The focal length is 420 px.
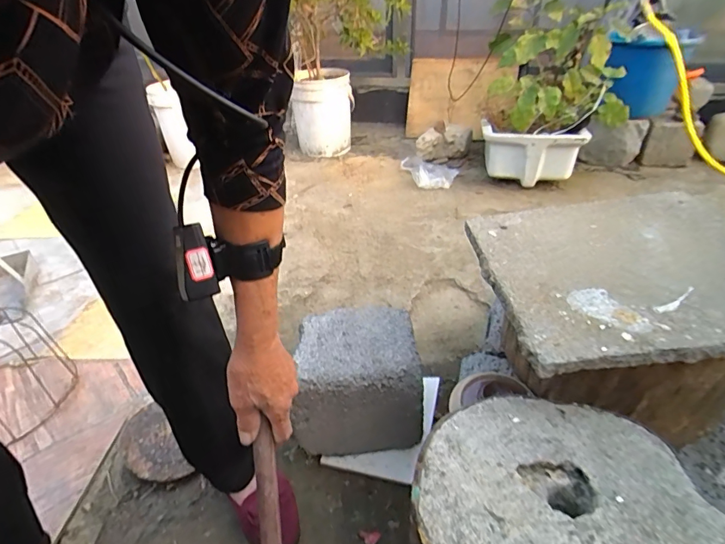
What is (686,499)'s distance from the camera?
0.389 m

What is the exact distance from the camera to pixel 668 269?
0.579 meters

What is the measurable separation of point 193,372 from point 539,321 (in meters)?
0.425

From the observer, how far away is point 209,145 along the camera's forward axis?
354 millimetres

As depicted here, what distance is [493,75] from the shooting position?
1.797 metres

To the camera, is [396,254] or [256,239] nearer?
[256,239]

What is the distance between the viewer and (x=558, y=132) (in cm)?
147.2

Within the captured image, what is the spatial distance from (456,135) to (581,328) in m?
1.429

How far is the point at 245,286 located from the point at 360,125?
2.010 metres

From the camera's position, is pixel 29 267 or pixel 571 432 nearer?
pixel 571 432

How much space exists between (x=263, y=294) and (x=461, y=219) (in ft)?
3.758

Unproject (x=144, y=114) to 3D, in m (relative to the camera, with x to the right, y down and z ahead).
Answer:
(-0.245, -0.177, 0.476)

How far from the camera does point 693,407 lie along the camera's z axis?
0.528 meters

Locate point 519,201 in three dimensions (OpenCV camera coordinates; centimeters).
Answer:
(58.6, -26.5, 157.8)

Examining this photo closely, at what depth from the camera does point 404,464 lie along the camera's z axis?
0.748 m

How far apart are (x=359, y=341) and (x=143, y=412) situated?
45.8cm

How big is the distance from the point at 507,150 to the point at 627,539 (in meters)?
1.353

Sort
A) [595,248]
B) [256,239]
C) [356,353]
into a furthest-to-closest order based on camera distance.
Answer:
[356,353] → [595,248] → [256,239]

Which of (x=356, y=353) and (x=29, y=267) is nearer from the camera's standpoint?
(x=356, y=353)

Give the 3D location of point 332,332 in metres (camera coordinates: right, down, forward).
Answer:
(-0.053, 0.108, 0.760)

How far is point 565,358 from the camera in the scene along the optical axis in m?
0.430

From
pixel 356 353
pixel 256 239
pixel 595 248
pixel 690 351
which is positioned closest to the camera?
pixel 256 239

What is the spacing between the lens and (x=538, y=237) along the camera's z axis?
0.640m
